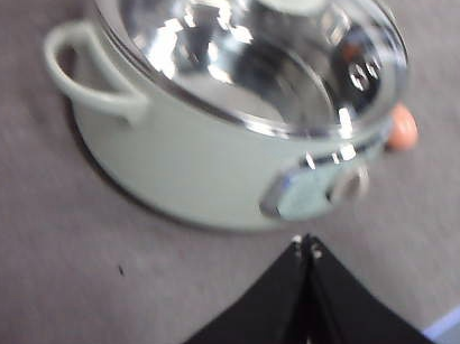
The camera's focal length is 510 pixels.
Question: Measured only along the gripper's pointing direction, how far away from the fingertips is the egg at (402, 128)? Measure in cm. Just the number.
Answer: 40.1

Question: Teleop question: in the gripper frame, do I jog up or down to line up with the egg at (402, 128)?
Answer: down

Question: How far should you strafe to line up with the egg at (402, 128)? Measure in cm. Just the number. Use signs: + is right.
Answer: 10.1

